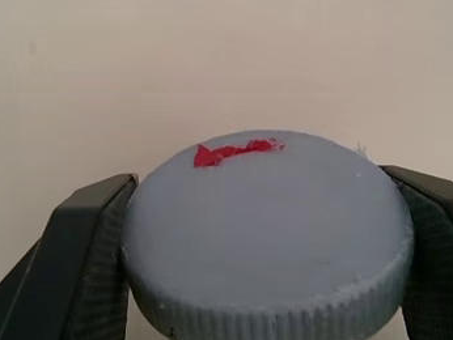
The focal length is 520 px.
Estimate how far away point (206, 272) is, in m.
0.072
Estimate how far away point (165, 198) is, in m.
0.088
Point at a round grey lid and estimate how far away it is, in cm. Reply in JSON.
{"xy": [269, 222], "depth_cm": 7.9}
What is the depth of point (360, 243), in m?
0.075
